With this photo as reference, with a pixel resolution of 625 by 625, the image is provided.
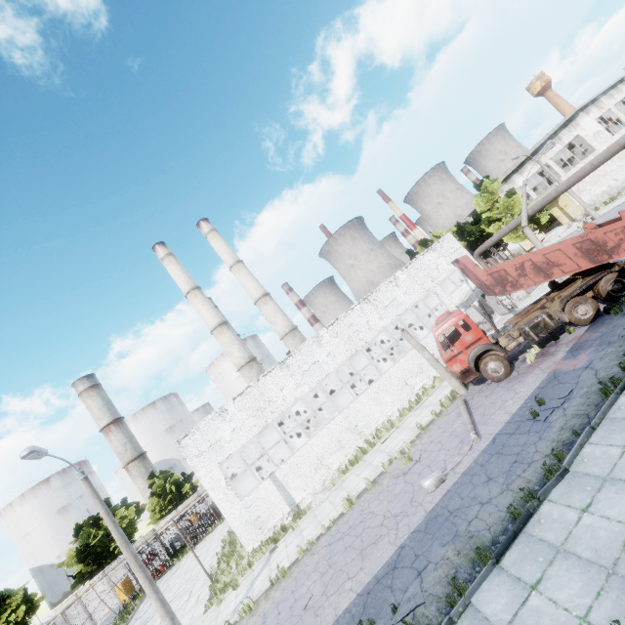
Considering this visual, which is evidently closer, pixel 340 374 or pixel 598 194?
pixel 340 374

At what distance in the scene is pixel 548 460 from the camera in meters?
8.69

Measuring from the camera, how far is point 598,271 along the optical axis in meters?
14.0

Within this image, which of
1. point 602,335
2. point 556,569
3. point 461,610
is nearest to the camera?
point 556,569

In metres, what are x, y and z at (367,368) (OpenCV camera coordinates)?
(5.12, 5.21, 29.00)

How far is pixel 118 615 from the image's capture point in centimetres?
2520

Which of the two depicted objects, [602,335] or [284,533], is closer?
[602,335]

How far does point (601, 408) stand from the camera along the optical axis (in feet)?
29.5

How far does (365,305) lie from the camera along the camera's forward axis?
2377cm

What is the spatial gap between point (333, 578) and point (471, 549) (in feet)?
18.0

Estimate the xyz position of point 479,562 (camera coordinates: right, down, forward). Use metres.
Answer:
(3.96, 5.96, 7.44)

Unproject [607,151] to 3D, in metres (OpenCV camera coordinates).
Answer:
(15.76, -8.57, 16.67)

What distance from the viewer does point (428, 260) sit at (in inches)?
1019

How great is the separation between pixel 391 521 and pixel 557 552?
19.9ft

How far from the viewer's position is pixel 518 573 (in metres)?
6.58

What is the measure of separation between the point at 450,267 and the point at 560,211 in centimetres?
2621

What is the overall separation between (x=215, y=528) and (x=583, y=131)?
57080 mm

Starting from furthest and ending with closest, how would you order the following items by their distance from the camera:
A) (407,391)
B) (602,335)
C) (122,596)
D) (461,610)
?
(122,596) > (407,391) > (602,335) > (461,610)

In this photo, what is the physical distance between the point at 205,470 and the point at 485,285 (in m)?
18.7

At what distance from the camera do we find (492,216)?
29203 mm

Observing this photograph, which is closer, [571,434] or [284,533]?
[571,434]

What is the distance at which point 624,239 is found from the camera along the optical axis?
12969mm

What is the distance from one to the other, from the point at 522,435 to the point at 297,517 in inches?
529
